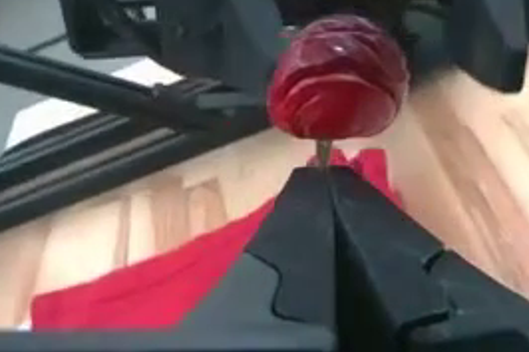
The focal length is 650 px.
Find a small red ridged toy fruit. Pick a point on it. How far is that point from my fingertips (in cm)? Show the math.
Where the fingertips would meet: at (325, 191), depth ≈ 10.9 cm
Small red ridged toy fruit: at (341, 80), depth ≈ 10.1 cm
Ahead = object depth - fingertip depth = 10.1 - 10.9 = -0.8 cm
Right of the fingertips ≈ 0.2 cm
Down from the fingertips ≈ -1.9 cm
Straight-line distance = √(ahead² + right² + down²) = √((-0.8)² + 0.2² + (-1.9)²) = 2.1 cm
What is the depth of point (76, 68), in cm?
45.9
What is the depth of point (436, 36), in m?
0.467
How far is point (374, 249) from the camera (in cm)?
7.5
